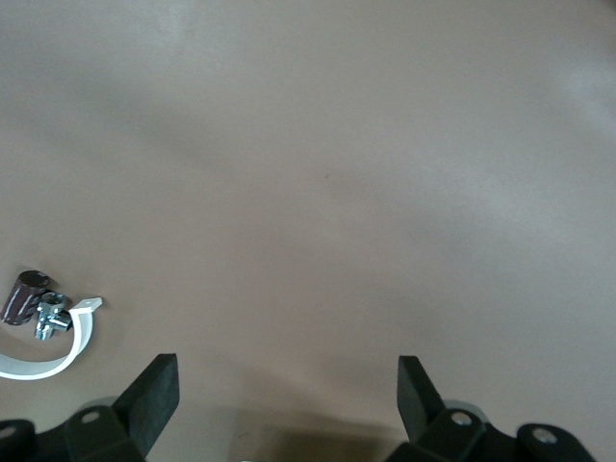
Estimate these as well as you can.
Question: Checking: how far is point (483,61) from my camera right now? Give it in inches.
Answer: 14.6 inches

Question: What's the camera's distance to point (228,405)? Give it in inches.
Answer: 19.9 inches

Question: How far is point (185,310) from me, looking through this camera? Give it in inches.
Answer: 17.9 inches

Question: Let me know the depth of point (186,156). Give it in inches.
Answer: 15.5 inches

